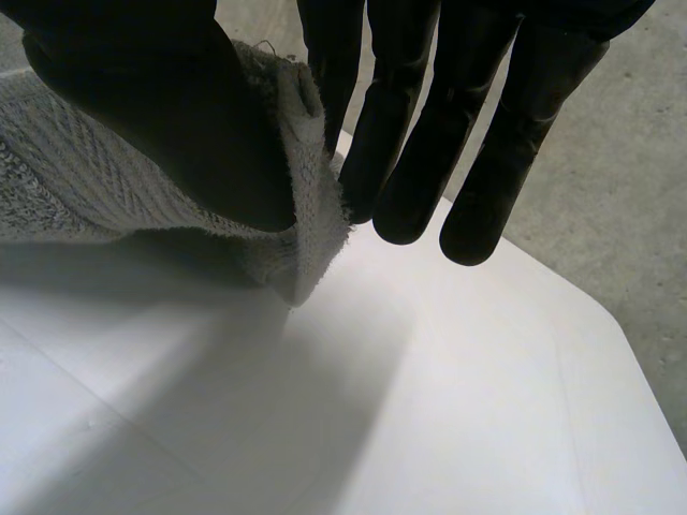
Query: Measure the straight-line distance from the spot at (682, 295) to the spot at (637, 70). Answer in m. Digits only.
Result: 0.301
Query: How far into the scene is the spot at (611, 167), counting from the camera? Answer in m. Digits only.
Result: 0.540
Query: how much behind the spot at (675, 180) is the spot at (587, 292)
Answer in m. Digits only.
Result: 0.080
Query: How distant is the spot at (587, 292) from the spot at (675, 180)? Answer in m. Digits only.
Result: 0.178
